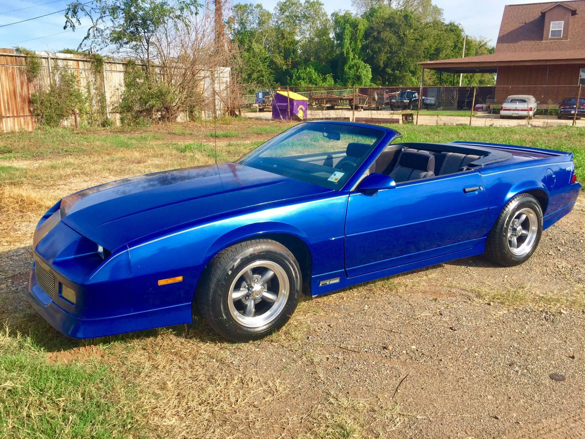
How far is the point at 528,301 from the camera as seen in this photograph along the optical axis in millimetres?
4176

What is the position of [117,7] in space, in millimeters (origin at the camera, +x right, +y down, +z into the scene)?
(-6399, -7753, 19031)

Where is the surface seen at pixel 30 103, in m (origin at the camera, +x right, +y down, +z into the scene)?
(-8.47, -3.74, 16.77)

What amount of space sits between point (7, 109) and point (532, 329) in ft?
55.4

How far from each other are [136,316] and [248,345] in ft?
2.51

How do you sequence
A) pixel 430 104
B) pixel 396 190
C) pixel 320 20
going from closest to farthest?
pixel 396 190
pixel 430 104
pixel 320 20

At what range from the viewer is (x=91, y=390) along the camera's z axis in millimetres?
2703

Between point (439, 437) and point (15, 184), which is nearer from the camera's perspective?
point (439, 437)

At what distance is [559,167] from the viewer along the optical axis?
5.15 metres

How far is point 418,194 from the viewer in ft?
13.3

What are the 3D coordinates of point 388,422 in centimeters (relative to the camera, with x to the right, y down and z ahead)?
(49, 104, 265)

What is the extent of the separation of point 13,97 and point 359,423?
1711 cm

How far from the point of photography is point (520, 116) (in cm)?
2862

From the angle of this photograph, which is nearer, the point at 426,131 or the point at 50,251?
the point at 50,251

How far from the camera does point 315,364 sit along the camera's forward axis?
10.5 feet

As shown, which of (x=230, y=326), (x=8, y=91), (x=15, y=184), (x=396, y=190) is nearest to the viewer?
(x=230, y=326)

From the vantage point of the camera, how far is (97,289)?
2.88 m

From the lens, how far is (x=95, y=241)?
309cm

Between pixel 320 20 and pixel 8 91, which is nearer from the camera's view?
pixel 8 91

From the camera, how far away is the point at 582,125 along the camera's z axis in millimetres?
22219

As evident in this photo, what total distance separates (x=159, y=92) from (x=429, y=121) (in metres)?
12.4

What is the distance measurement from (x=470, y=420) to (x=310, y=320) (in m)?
1.38

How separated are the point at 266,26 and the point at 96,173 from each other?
63.1 m
